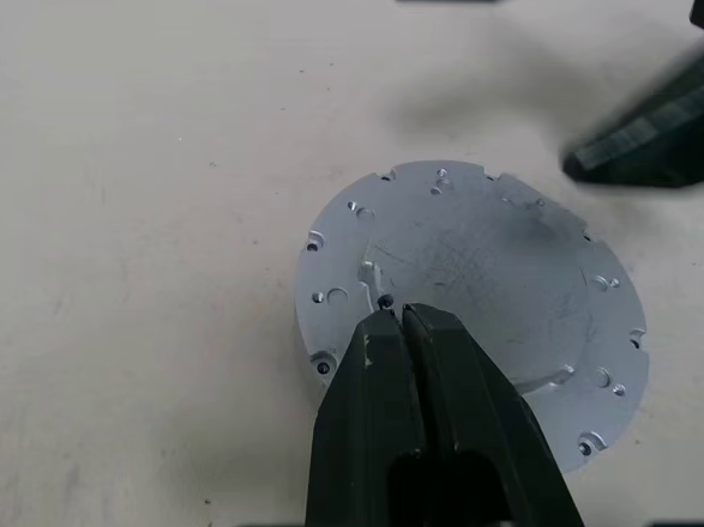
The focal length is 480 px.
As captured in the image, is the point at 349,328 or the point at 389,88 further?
the point at 389,88

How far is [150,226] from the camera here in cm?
14.5

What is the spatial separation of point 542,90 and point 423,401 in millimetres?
192

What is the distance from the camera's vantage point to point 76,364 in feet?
0.391

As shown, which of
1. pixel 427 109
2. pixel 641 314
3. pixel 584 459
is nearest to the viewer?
pixel 584 459

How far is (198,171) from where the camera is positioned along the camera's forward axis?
0.159 metres

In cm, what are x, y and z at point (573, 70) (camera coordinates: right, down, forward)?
(10.7, -9.4, 22.8)

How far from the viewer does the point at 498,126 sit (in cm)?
19.7

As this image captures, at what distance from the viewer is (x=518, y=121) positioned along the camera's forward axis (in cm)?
20.1

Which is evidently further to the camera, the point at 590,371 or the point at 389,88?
the point at 389,88

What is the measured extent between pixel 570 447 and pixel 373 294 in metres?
0.056

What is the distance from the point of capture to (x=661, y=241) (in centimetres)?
17.7

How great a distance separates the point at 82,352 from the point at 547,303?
0.121 metres

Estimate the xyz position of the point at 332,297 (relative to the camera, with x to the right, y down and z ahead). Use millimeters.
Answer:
(-5, 8, 113)

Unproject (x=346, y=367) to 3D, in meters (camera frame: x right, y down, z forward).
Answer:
(-0.001, 0.018, 0.080)

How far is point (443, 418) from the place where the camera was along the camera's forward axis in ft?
0.211

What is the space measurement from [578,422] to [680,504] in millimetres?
51

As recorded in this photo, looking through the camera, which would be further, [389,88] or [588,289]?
[389,88]

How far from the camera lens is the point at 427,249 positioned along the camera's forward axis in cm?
12.4

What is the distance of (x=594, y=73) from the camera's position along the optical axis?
22.9 centimetres

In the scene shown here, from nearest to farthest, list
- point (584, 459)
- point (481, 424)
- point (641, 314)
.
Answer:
point (481, 424)
point (584, 459)
point (641, 314)

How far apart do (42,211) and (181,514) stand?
9.9cm

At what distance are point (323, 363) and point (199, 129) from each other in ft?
0.352
